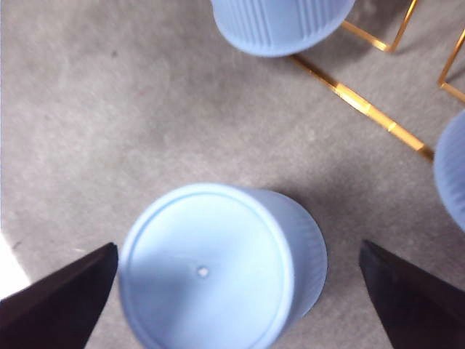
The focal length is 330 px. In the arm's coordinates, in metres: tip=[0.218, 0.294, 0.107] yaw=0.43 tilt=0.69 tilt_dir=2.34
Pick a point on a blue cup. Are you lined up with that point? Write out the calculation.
Blue cup: pixel (269, 28)
Spot straight below the gripper: (240, 252)
Error right in the picture ≈ 0.011 m
Error up in the picture ≈ 0.098 m
Picture right, in the arm's axes = (cos(yaw), sin(yaw)) = (cos(0.43), sin(0.43)) = (0.909, 0.417)
Picture up, in the arm's axes = (-sin(yaw), cos(yaw)) = (-0.417, 0.909)
Move = error right · picture right + error up · picture up = 0.011 · (0.909, 0.417) + 0.098 · (-0.417, 0.909) = (-0.031, 0.094) m
Target = tip + move = (0.218, 0.294) + (-0.031, 0.094) = (0.187, 0.388) m
Length of the move = √((-0.031)² + 0.094²) = 0.099 m
Lined up (within 0.02 m)? 0.099 ≥ 0.02, so no
